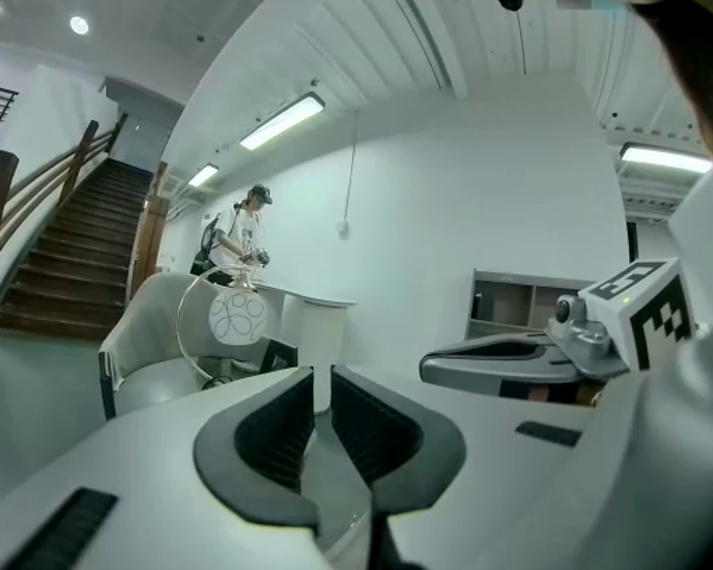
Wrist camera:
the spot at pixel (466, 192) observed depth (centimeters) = 124.5
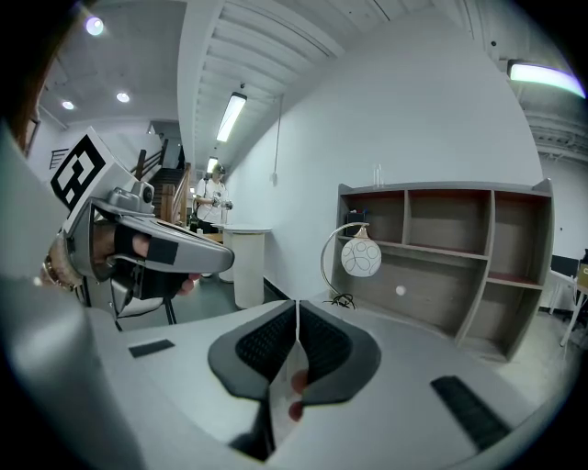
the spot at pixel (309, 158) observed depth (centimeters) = 106.5
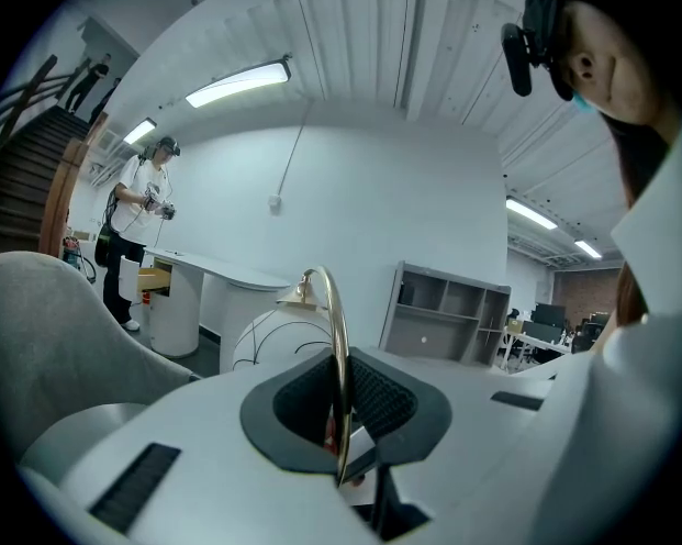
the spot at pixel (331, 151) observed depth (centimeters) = 120.1
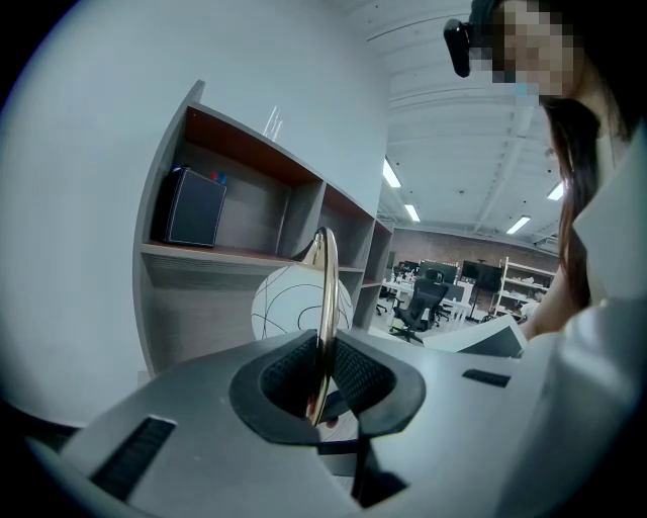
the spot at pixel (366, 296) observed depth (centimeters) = 81.3
